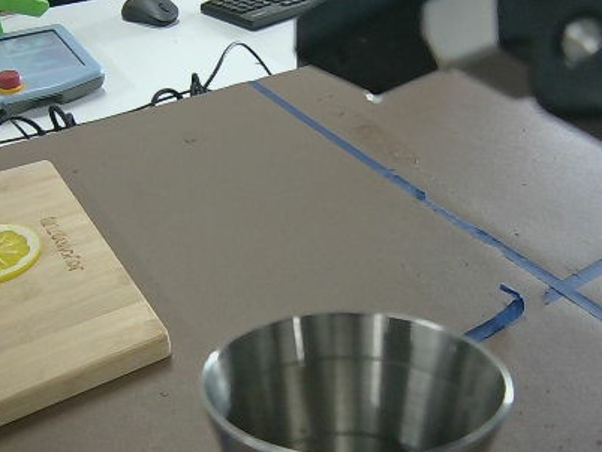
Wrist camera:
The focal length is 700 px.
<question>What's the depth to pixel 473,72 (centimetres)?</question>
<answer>11.4</answer>
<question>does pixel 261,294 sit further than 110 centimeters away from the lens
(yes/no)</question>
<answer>No.</answer>
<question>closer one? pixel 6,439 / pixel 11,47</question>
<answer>pixel 6,439</answer>
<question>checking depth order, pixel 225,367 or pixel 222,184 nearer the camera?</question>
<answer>pixel 225,367</answer>
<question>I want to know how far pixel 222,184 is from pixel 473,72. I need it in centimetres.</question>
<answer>45.4</answer>
